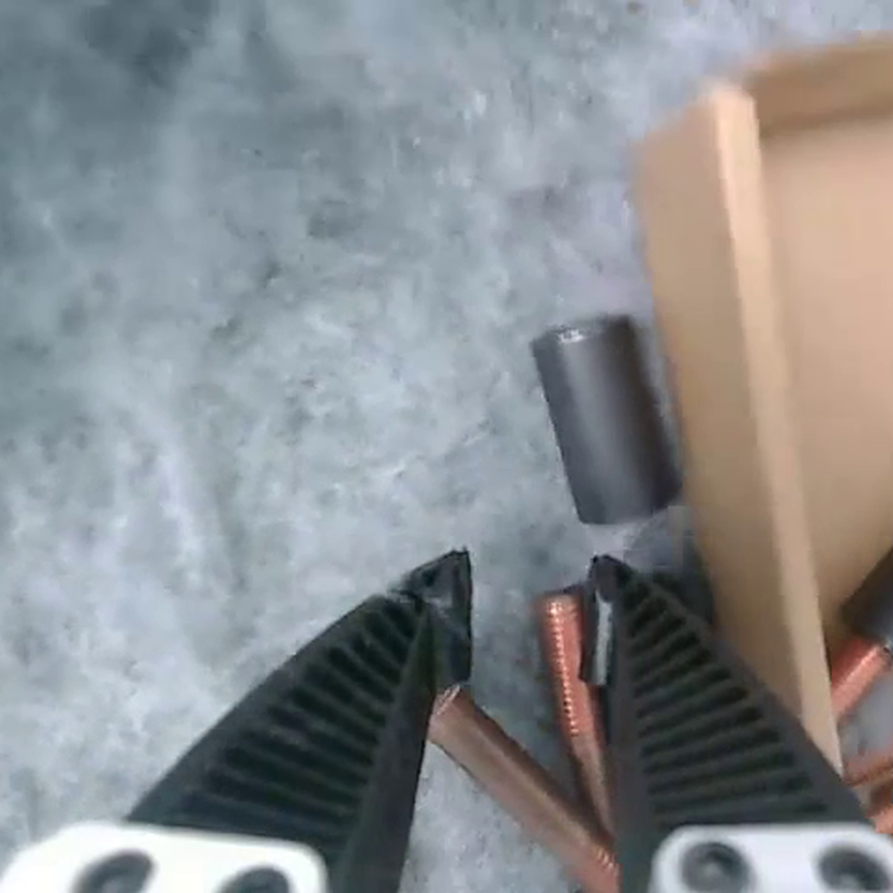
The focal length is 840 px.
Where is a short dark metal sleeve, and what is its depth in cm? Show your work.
Position in the image: (599, 419)
Endpoints: (582, 320), (636, 519)
Size in the image = √((636 − 582)² + (519 − 320)²) = 206 px
True size ≈ 3.8 cm
Distance = focal length × true size / size in the image = 840 × 3.8 / 206 = 15.5 cm
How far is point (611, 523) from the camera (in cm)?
15.7
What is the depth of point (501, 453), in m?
0.159
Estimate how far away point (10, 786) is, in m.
0.142
